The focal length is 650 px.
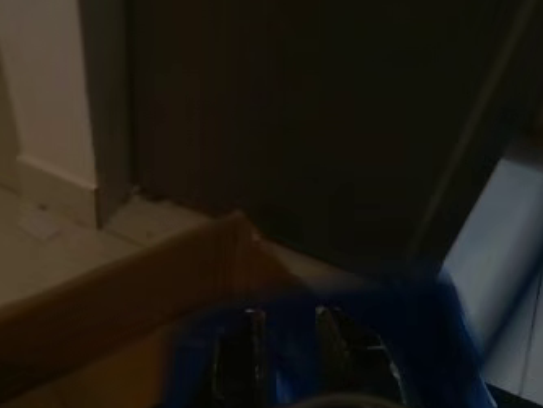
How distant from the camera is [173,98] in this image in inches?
36.03

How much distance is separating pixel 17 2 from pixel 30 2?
0.021m

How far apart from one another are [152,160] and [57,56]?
242mm

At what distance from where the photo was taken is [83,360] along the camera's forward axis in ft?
2.797

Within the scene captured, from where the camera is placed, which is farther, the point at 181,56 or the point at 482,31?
the point at 181,56

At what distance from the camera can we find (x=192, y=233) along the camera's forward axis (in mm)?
847

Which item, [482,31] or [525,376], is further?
[525,376]

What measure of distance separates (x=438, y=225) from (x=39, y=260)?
1.969ft

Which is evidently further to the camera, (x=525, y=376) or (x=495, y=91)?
(x=525, y=376)

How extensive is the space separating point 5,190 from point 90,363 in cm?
38.3

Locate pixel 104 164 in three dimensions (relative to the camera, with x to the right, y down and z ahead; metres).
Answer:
(-0.249, -0.056, 0.977)

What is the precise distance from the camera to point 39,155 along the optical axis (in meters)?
0.988

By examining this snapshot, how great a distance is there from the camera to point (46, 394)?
0.826 m

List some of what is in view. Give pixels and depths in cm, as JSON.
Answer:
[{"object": "open brown cardboard box", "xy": [41, 373], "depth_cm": 82.2}]

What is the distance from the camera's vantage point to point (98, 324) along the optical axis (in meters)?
0.829

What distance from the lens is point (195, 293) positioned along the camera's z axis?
0.902 m

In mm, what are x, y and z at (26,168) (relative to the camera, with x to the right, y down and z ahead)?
(-383, -55, 1021)

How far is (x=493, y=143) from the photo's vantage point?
2.635ft
